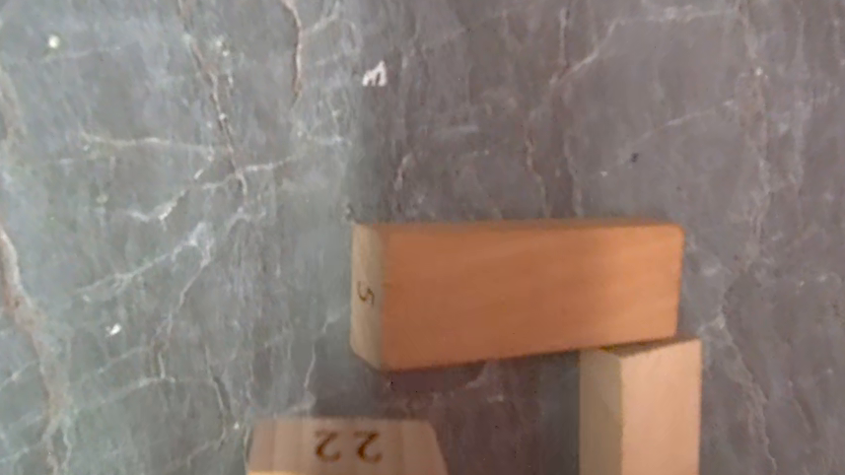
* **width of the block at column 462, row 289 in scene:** 0.026 meters
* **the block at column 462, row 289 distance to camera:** 0.131 meters
